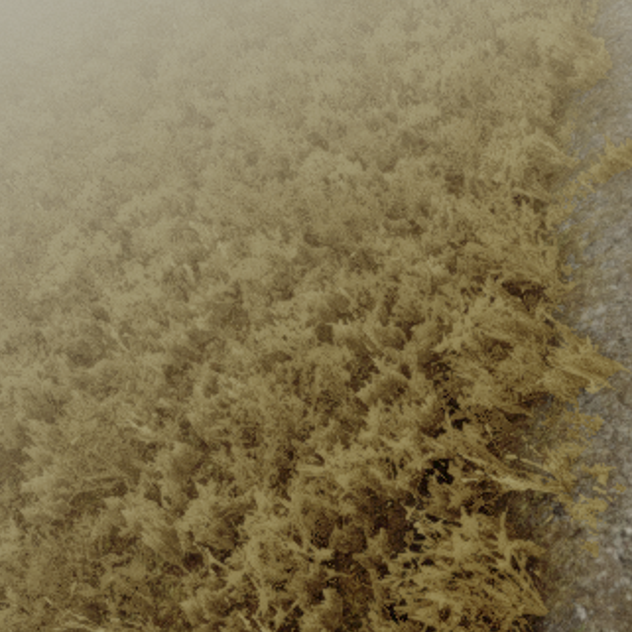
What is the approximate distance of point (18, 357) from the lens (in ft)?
22.9

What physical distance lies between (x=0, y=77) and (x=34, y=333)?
28.1ft

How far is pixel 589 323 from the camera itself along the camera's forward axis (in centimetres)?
407

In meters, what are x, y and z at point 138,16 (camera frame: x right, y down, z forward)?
(-3.50, -6.07, 12.70)

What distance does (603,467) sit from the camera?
3263mm

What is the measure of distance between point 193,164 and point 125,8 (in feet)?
24.4

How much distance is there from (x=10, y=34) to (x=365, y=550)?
53.1 feet

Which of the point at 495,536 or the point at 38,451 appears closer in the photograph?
the point at 495,536

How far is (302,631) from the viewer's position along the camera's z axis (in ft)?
12.6

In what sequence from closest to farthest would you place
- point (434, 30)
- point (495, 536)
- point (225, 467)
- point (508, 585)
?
1. point (508, 585)
2. point (495, 536)
3. point (225, 467)
4. point (434, 30)

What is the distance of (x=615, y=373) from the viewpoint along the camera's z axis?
12.1 feet

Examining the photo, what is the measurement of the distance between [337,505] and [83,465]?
2.23 meters

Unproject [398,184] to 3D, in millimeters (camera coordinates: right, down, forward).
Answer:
(802, -1271, 5851)

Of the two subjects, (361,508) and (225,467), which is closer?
(361,508)

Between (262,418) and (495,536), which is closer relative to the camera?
(495,536)

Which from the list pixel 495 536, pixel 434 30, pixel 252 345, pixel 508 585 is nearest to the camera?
pixel 508 585

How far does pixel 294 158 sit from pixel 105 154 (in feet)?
11.6

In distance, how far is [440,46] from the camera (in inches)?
293

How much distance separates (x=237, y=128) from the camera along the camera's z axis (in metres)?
8.26

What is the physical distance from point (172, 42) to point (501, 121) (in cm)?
791

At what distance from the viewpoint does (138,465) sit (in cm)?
524

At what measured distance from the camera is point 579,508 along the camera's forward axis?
330cm

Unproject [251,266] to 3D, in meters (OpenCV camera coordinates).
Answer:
(-0.54, -0.49, 5.97)
